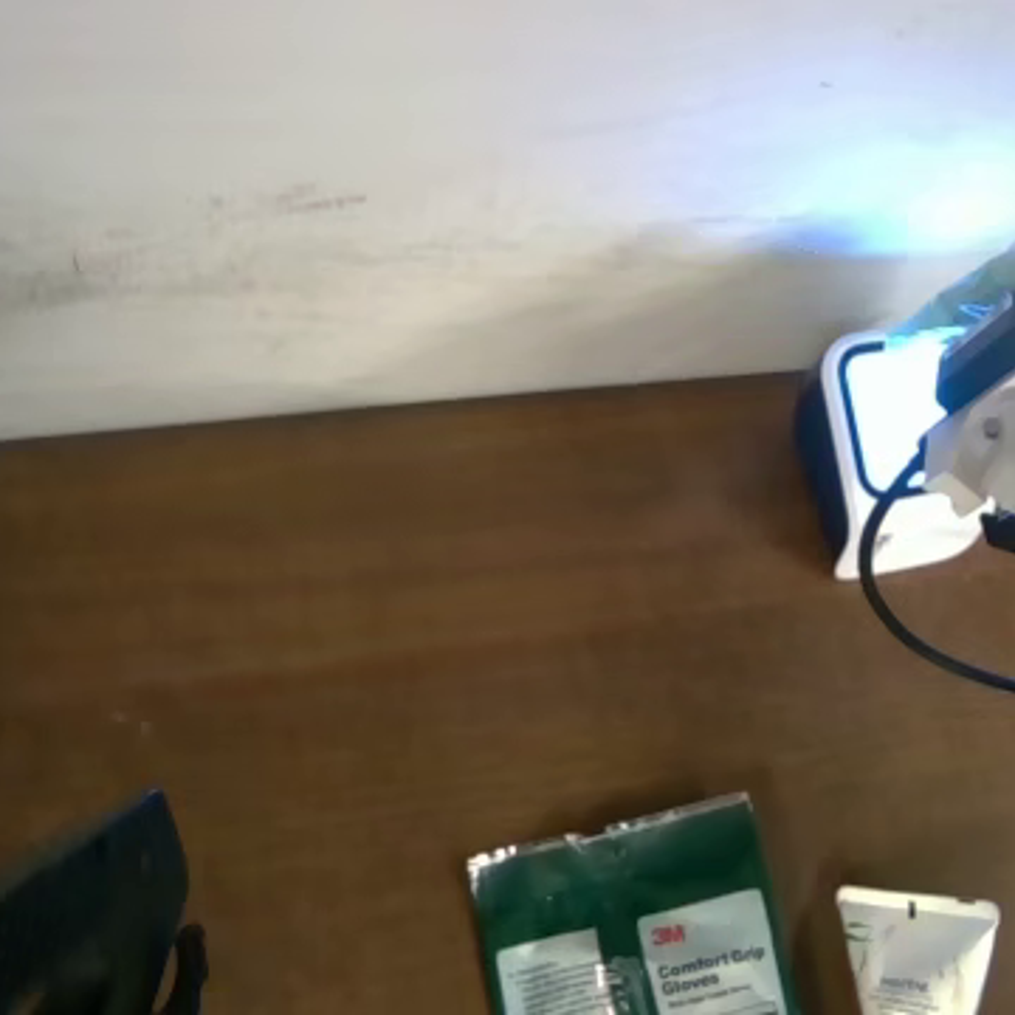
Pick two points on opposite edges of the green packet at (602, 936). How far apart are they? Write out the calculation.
Actual span ≈ 14.1 cm
Edges: (483, 960), (773, 902)
Span in pixels = √((773 − 483)² + (960 − 902)²) = 296 px
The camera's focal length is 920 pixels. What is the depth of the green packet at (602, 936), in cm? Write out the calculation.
Distance = focal length × actual span ÷ span in pixels = 920 × 14.1 ÷ 296 = 43.8 cm
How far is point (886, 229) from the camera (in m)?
0.471
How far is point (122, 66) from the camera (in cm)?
31.1
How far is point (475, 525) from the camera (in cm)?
52.3
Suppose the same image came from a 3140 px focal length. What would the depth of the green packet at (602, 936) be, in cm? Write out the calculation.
Distance = focal length × actual span ÷ span in pixels = 3140 × 14.1 ÷ 296 = 149.6 cm
